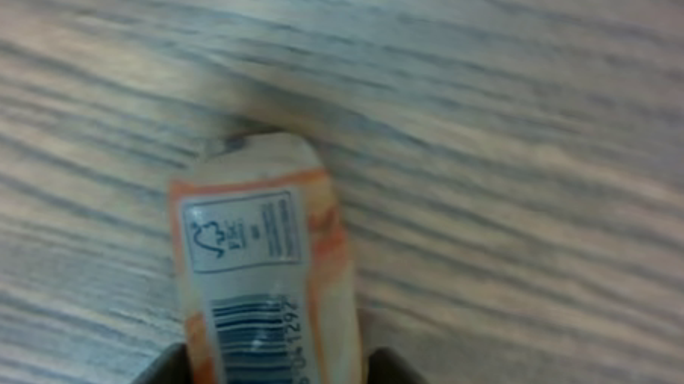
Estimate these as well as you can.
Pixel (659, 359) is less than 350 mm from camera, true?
yes
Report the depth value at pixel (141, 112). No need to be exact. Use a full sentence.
As far as I can tell, pixel (141, 112) is 114 mm from the camera.
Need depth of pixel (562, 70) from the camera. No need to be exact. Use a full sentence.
From the lens, pixel (562, 70) is about 127 mm away.
